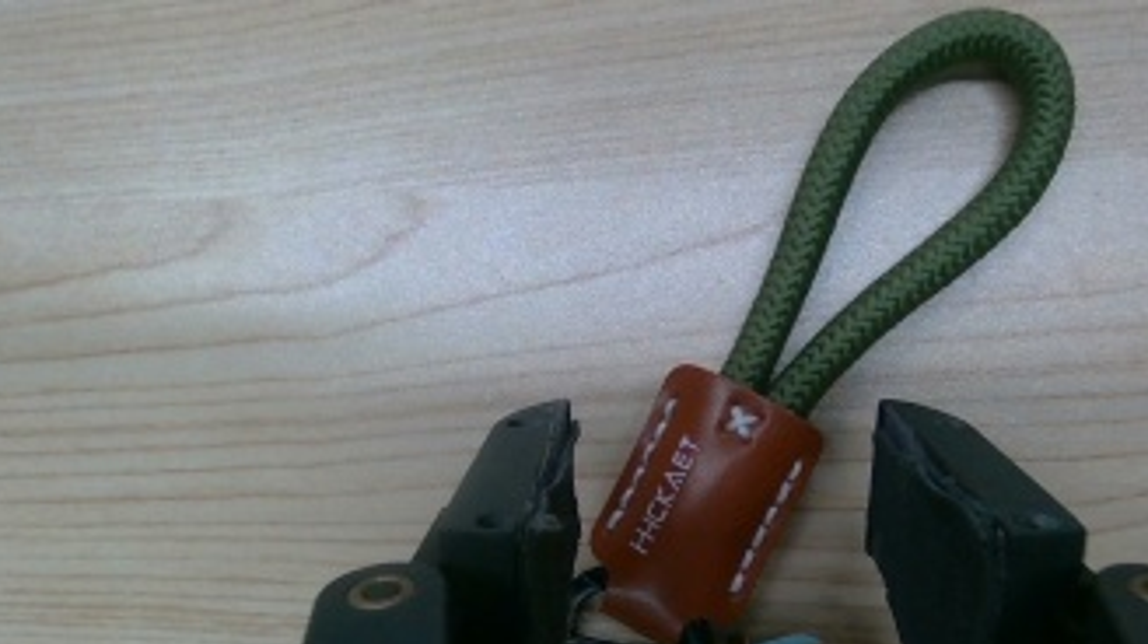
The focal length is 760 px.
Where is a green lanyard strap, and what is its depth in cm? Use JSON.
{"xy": [992, 40], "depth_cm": 10.7}
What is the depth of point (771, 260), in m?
0.11
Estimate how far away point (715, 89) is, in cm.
11.8
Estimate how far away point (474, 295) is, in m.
0.12
